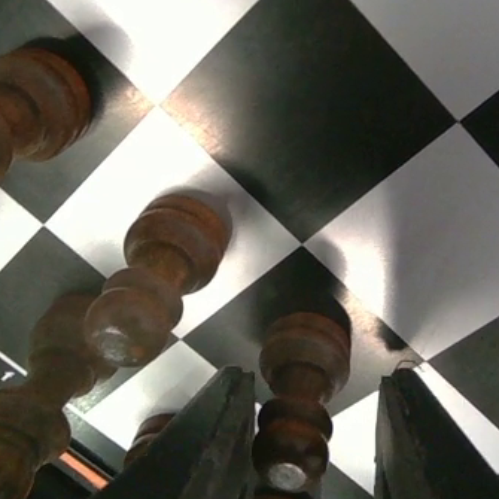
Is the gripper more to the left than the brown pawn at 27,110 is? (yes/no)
no

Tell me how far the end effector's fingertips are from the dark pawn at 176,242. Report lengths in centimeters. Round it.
4 cm

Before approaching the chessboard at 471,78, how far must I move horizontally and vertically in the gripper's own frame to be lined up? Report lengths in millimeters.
21 mm to the right; 51 mm up

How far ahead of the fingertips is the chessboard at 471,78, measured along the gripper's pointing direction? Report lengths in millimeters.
9 mm

